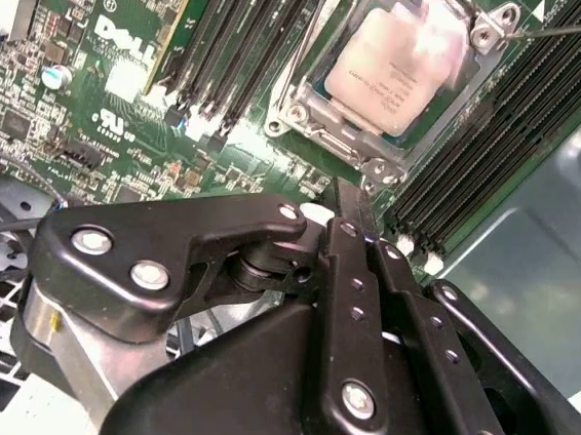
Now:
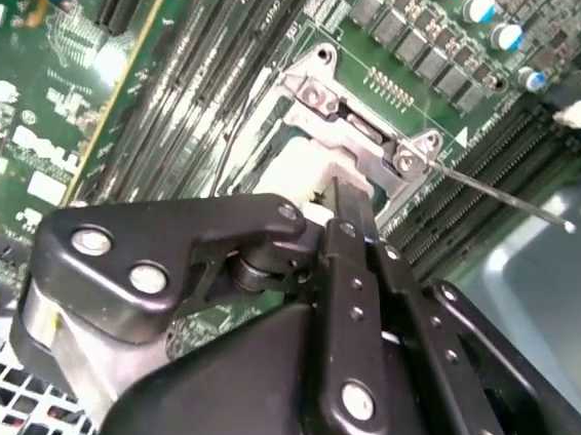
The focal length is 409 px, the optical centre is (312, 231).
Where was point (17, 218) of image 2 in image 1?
[93, 119]
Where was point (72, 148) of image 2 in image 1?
[150, 37]
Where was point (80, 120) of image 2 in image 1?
[159, 6]
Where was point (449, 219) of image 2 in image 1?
[523, 103]
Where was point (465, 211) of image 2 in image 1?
[541, 93]
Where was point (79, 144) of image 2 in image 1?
[157, 32]
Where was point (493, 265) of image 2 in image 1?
[567, 153]
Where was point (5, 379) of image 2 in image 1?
hidden
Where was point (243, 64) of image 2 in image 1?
out of view
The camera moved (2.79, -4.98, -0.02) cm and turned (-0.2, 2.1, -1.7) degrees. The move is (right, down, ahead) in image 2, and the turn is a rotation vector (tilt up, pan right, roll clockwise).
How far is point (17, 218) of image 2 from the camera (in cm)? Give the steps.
In image 1: (93, 119)
Lens distortion: small
Without the rotation = (93, 119) rotated by (0.2, -2.1, 1.7) degrees = (77, 108)
Parallax in y = 108 - 218 = -110 px
Pixels from centre = 108 - 231 = -123 px
Depth = (focal length * move down - pixels from centre * move ahead) / parallax = (409 * (-4.98) - (-123) * (-0.02)) / (-110) = (-2036.82 - 2.46) / (-110) = -2039.28 / (-110) = 18.5 cm
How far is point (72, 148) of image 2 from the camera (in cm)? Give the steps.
In image 1: (150, 37)
Lens distortion: small
Without the rotation = (150, 37) rotated by (0.2, -2.1, 1.7) degrees = (138, 27)
Parallax in y = 27 - 148 = -121 px
Pixels from centre = 27 - 231 = -204 px
Depth = (focal length * move down - pixels from centre * move ahead) / parallax = (409 * (-4.98) - (-204) * (-0.02)) / (-121) = (-2036.82 - 4.08) / (-121) = -2040.9 / (-121) = 16.9 cm
